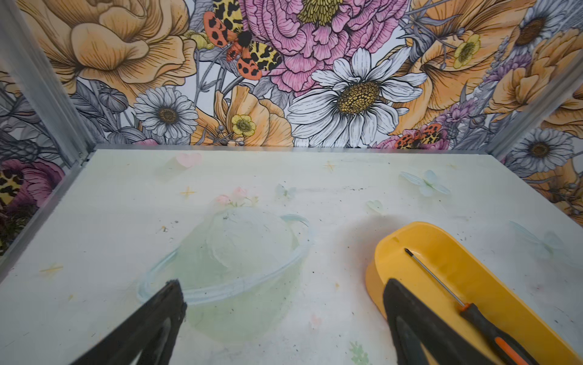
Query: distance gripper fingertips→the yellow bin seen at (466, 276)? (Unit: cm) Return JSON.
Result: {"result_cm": 38.0}
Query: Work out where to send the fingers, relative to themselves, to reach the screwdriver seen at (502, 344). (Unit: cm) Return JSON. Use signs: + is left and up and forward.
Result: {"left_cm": -29.4, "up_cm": -22.2, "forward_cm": 8.6}
